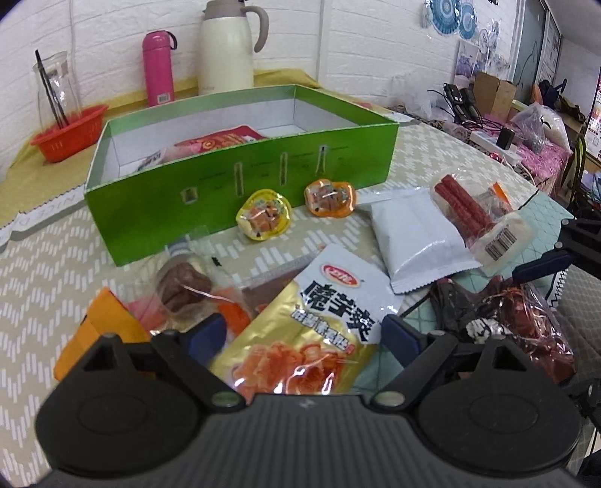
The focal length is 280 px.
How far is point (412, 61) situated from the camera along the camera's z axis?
0.90 metres

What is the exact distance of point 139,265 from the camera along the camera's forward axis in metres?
0.18

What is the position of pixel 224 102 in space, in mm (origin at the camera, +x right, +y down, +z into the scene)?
(-118, -202, 334)

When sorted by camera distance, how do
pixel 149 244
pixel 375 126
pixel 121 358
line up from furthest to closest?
pixel 375 126 → pixel 149 244 → pixel 121 358

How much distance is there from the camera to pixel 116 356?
6.7 centimetres

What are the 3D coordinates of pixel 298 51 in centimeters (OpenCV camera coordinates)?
(-3.2, -57.0, 66.2)

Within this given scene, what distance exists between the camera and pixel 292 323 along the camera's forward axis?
14.9cm

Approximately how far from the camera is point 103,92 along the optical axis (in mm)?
433

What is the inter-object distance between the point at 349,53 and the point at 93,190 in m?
0.90

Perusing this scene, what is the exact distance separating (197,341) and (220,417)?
0.210 ft

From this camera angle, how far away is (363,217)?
0.803 ft

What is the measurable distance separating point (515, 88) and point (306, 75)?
52.97 inches

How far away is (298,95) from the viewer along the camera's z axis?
0.38m

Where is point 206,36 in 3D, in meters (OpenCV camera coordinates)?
(-0.222, -0.458, 0.440)

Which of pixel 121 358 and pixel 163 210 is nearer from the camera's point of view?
pixel 121 358

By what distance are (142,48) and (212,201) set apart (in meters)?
0.57

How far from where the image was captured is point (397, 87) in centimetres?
94.3

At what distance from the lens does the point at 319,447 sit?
1.68 inches

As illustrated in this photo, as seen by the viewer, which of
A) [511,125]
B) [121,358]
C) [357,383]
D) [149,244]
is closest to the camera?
[121,358]

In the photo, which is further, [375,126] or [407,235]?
[375,126]

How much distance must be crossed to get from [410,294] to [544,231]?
0.25 meters

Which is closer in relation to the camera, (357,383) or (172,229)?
(357,383)

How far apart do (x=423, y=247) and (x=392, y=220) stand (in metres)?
0.03
